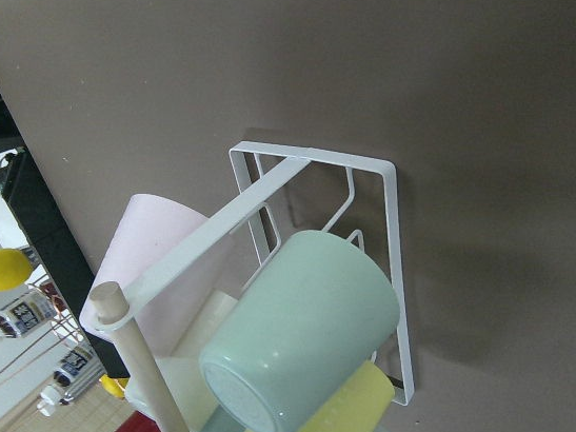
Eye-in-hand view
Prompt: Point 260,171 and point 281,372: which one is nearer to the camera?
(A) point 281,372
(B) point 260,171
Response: A

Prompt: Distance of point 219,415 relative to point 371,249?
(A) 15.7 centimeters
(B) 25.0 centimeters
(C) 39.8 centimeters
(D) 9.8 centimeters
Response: A

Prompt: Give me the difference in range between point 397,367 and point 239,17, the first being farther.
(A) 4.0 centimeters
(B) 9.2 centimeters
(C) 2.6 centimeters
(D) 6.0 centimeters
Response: B

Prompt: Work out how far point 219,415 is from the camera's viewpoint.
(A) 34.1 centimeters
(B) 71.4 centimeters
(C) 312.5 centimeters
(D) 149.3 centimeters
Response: A

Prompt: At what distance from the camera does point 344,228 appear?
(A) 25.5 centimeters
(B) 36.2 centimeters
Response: B

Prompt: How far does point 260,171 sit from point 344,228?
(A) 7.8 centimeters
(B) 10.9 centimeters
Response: A

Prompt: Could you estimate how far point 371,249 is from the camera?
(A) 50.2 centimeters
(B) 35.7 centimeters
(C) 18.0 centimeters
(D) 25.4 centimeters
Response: B

